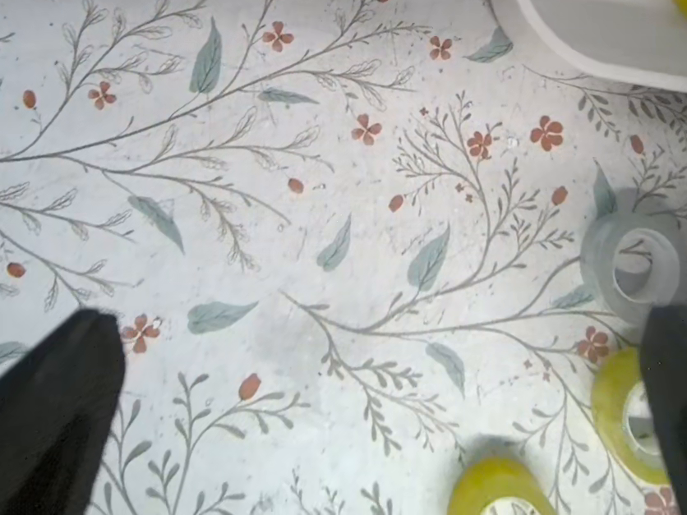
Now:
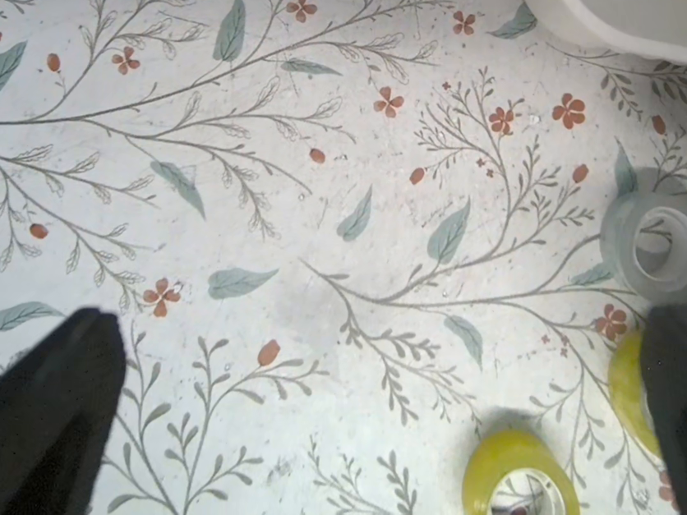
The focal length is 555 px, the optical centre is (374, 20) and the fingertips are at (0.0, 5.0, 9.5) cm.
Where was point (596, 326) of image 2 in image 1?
[578, 349]
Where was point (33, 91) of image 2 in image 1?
[9, 129]
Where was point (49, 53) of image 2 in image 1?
[25, 90]
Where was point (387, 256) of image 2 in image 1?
[367, 285]
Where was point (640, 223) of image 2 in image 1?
[619, 244]
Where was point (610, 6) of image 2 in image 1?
[583, 31]
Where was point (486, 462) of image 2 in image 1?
[469, 491]
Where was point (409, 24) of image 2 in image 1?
[386, 50]
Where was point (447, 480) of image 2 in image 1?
[431, 510]
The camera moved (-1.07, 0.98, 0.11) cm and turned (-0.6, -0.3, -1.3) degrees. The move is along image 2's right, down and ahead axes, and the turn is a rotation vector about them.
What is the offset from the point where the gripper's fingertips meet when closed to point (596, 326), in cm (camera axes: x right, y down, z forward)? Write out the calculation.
Match in image 1: (578, 349)
Lens distortion: small
With the camera's turn undone = (578, 349) rotated by (0.6, 0.3, 1.3) degrees = (573, 346)
Shift in x = 573 − 596 = -23 px
Pixels from centre = 573 − 374 = 199 px
Depth = (focal length × move right − pixels from centre × move ahead) ÷ shift = (555 × (-1.07) − 199 × 0.11) ÷ (-23) = (-593.85 − 21.89) ÷ (-23) = -615.74 ÷ (-23) = 26.8 cm
Right of the camera ≈ 10.7 cm
Down from the camera ≈ 13.9 cm
From the fingertips = (right, down, depth) − fingertips = (10.7, 13.9, 26.8) − (0.0, 5.0, 9.5) = (10.7, 8.9, 17.3) cm
If I closed now, would that point be between the fingertips? no
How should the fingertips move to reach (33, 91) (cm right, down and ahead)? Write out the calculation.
Match in image 1: (9, 129)
Lens distortion: small, but non-square pixels can throw off triangulation
Estimated depth ≈ 26.3 cm
Right of the camera ≈ -16.2 cm
Down from the camera ≈ 3.1 cm
From the fingertips = (right, down, depth) − fingertips = (-16.2, 3.1, 26.3) − (0.0, 5.0, 9.5) = (-16.2, -1.9, 16.8) cm
If I closed now, would that point be between the fingertips? no
